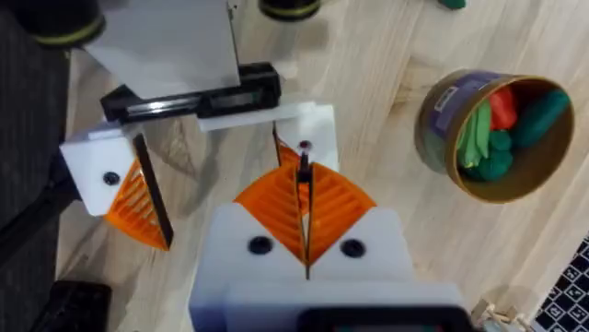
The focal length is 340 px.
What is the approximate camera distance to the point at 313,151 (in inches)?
9.14

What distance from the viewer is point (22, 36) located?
110.3 cm

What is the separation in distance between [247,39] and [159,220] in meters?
0.22

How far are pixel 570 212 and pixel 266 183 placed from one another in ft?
1.83

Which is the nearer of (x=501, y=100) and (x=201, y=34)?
(x=201, y=34)

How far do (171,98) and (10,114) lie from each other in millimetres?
1370

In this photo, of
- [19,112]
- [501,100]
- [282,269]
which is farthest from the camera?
[19,112]

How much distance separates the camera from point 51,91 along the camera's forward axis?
117.8cm

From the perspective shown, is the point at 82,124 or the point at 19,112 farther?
the point at 19,112

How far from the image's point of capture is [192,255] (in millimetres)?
451

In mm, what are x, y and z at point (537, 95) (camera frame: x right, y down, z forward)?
(252, -69, 353)

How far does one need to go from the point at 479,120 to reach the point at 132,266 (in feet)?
1.49

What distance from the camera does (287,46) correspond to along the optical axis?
37.3 cm

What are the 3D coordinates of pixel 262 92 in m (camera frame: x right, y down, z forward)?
(-0.021, -0.040, 0.197)

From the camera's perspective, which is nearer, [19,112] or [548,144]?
[548,144]

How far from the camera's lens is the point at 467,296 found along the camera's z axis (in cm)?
55.6

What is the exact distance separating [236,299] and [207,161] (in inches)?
12.70

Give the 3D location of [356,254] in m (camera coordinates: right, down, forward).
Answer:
(0.024, 0.038, 0.137)

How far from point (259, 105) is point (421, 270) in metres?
0.43

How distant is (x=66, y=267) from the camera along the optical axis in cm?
43.1

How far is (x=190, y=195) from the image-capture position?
421mm

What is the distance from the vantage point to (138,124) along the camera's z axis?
0.23 metres

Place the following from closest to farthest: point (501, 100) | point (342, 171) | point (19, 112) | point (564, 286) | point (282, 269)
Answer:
point (282, 269), point (501, 100), point (342, 171), point (19, 112), point (564, 286)
